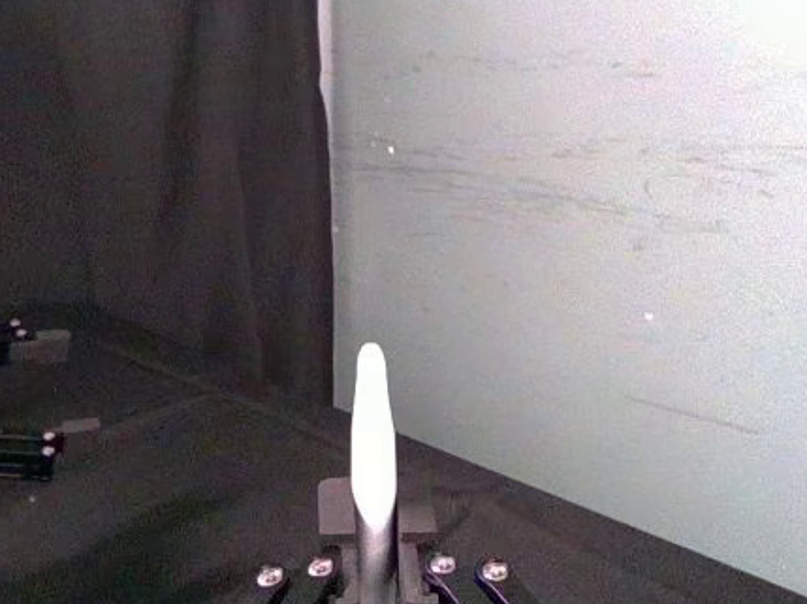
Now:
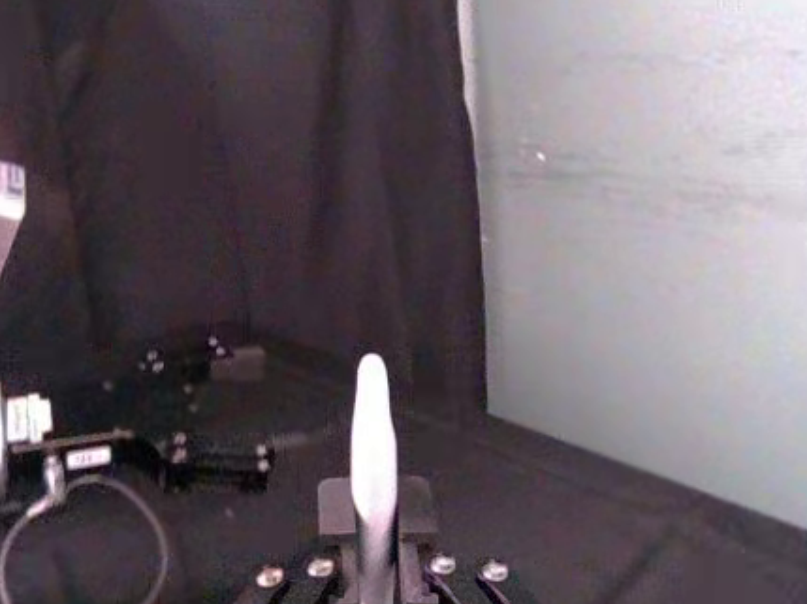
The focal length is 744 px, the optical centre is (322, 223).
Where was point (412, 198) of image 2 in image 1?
[265, 184]
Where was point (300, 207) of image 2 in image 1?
[149, 188]
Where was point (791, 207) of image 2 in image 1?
[609, 210]
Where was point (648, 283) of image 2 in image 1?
[483, 277]
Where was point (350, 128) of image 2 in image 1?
[205, 110]
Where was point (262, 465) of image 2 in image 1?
[47, 450]
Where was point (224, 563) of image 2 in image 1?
[19, 554]
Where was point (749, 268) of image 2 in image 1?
[572, 265]
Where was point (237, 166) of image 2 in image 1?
[83, 142]
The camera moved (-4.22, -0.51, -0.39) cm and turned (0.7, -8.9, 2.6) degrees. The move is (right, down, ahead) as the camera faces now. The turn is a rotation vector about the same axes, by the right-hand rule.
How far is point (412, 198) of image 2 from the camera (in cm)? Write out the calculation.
Match in image 1: (265, 184)
Lens distortion: small
Without the rotation = (265, 184) rotated by (-0.7, 8.9, -2.6) degrees = (379, 193)
Shift in x = 379 - 412 = -33 px
Pixels from centre = 379 - 322 = 57 px
Depth = (focal length * move right - pixels from centre * move ahead) / shift = (744 * (-4.22) - 57 * (-0.39)) / (-33) = (-3139.68 - (-22.23)) / (-33) = -3117.45 / (-33) = 94.5 cm
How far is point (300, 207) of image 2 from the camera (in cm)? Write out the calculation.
Match in image 1: (149, 188)
Lens distortion: small
Without the rotation = (149, 188) rotated by (-0.7, 8.9, -2.6) degrees = (266, 203)
Shift in x = 266 - 300 = -34 px
Pixels from centre = 266 - 322 = -56 px
Depth = (focal length * move right - pixels from centre * move ahead) / shift = (744 * (-4.22) - (-56) * (-0.39)) / (-34) = (-3139.68 - 21.84) / (-34) = -3161.52 / (-34) = 93.0 cm
